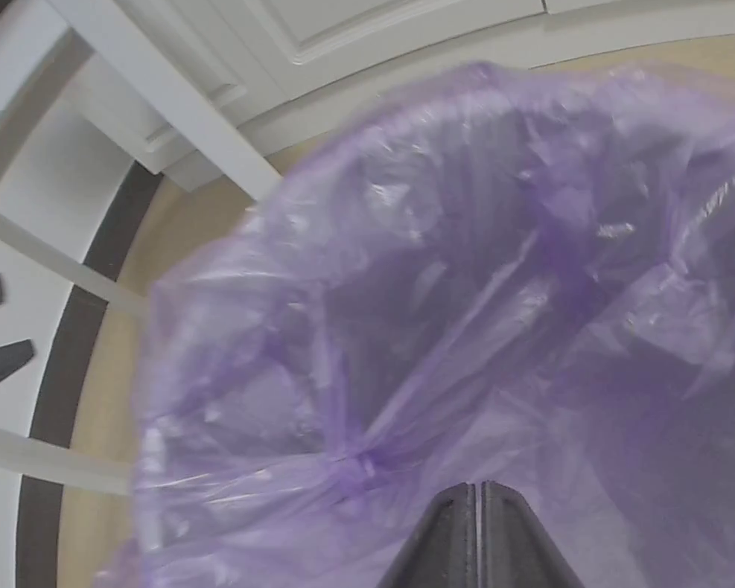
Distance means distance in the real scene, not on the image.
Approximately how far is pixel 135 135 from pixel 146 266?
10.77 inches

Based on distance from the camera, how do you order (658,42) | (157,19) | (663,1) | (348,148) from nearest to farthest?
(348,148)
(663,1)
(658,42)
(157,19)

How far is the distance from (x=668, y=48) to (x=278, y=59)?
554mm

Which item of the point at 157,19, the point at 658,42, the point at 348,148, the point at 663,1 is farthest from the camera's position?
the point at 157,19

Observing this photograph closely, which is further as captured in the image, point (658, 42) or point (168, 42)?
point (168, 42)

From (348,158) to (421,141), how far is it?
2.5 centimetres

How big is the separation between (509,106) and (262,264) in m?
0.094

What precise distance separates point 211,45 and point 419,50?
30.7 cm

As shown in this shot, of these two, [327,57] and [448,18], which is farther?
[327,57]

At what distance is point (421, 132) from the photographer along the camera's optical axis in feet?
0.387

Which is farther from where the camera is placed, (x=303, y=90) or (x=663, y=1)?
(x=303, y=90)

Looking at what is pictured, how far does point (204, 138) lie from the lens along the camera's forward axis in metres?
0.241

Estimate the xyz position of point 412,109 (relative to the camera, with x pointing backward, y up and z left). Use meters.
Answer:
(-0.120, 0.061, -0.013)

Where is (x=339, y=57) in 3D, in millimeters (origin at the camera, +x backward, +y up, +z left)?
(-506, 332, 53)

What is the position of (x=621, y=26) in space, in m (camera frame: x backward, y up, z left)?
(-0.370, 0.362, -0.314)

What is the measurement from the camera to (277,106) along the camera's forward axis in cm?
61.4

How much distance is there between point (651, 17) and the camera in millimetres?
342

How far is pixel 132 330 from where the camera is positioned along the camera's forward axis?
2.410 feet

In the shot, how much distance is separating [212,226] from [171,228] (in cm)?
17.9

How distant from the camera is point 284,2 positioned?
0.440 metres

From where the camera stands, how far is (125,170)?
3.076 feet

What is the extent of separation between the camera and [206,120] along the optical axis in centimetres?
23.5

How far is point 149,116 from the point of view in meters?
0.649
